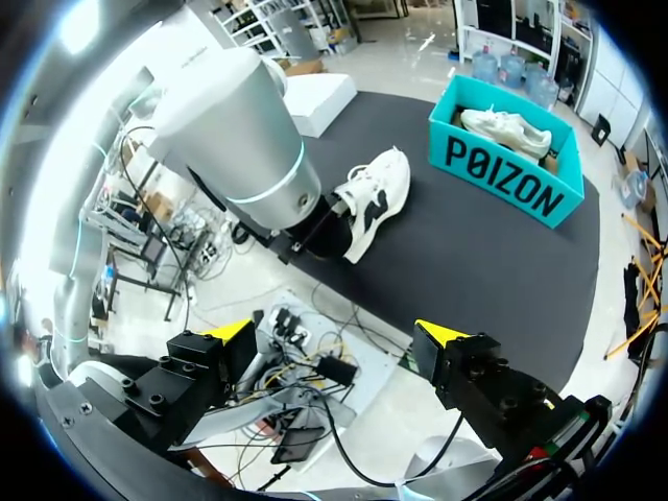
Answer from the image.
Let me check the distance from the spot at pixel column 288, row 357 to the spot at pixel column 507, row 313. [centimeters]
approx 109.8cm

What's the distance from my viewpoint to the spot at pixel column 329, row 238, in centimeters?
Around 30.9cm.

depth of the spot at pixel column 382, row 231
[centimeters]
I'd estimate 51.5cm.

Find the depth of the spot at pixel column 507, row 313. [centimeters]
Its depth is about 35.8cm.

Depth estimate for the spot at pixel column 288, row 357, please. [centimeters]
111.2cm from the camera.

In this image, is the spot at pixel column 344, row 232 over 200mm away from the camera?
Yes.

